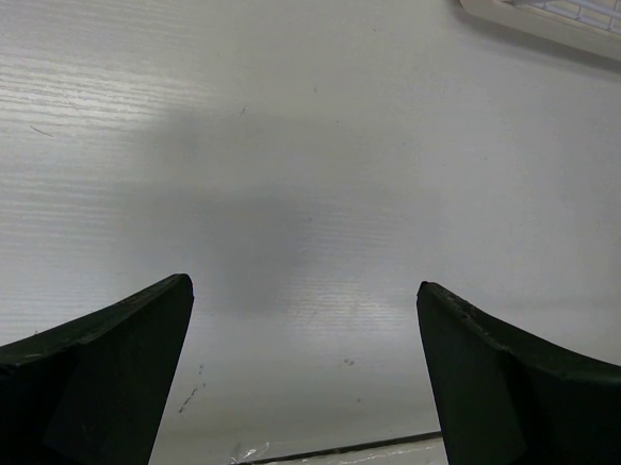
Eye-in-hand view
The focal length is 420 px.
point (268, 345) observed depth (centimeters): 31
point (599, 68) observed depth (centimeters): 35
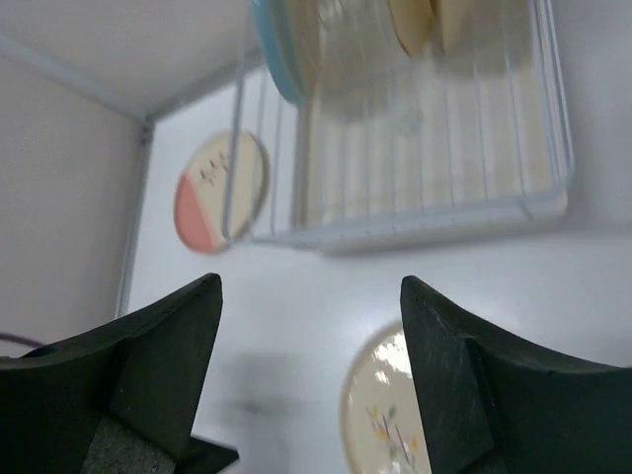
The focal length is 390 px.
point (525, 235) observed depth (centimeters): 36
point (123, 106) observed depth (centimeters): 85
